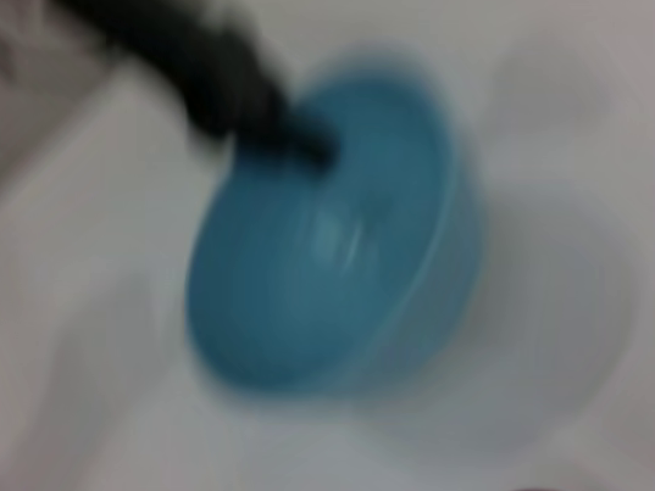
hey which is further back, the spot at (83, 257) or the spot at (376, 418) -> spot at (83, 257)
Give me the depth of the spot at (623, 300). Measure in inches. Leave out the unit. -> 14
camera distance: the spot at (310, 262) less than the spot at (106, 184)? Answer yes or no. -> yes
